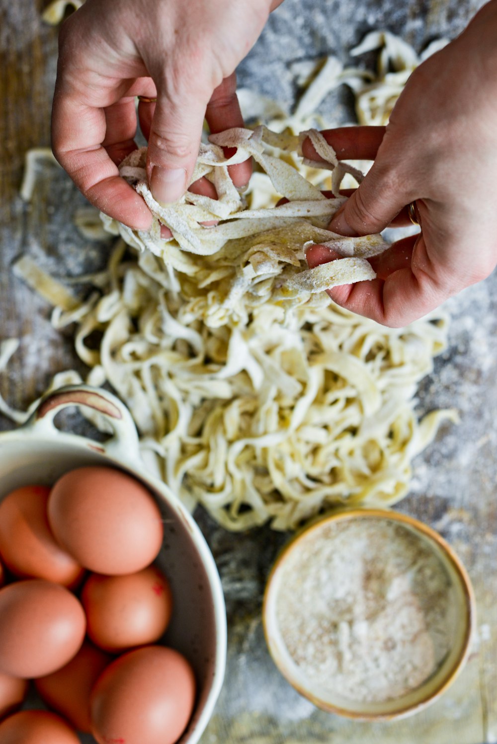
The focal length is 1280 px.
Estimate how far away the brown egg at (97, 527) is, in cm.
58.4
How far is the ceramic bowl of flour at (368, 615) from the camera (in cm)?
65.3
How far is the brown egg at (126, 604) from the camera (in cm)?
59.8
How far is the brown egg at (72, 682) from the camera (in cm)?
60.1
